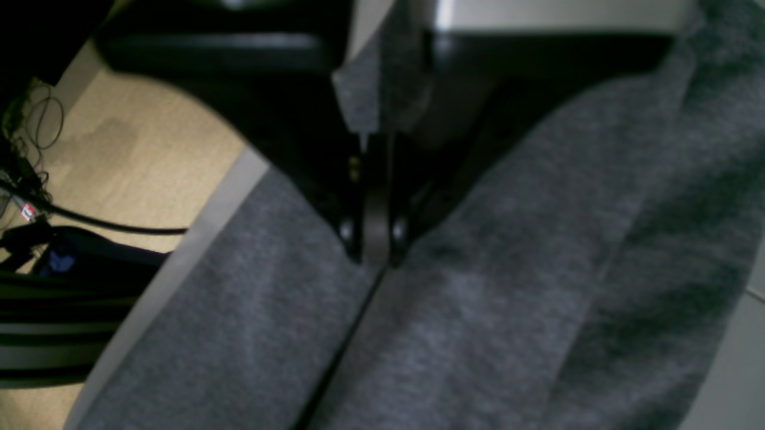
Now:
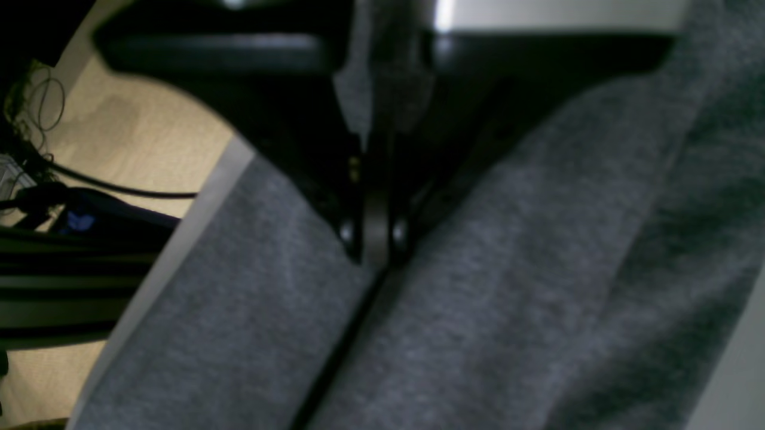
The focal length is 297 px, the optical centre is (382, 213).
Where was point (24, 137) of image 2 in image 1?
[20, 154]
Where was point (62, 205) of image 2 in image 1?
[45, 244]
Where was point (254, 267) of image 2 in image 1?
[215, 338]
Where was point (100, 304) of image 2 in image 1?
[77, 349]
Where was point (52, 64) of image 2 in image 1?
[53, 83]
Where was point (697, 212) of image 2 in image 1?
[639, 313]
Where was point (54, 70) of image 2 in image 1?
[54, 89]
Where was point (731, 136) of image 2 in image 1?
[677, 238]
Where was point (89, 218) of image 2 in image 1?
[70, 259]
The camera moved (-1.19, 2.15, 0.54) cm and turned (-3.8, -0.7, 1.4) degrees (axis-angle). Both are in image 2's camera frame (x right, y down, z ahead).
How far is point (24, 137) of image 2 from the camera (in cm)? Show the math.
Same point in image 1: (20, 154)
Lens distortion: too large to triangulate
Estimated depth ≈ 140.5 cm
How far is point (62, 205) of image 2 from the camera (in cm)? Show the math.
Same point in image 1: (45, 244)
Lens distortion: too large to triangulate
Estimated depth ≈ 25.3 cm
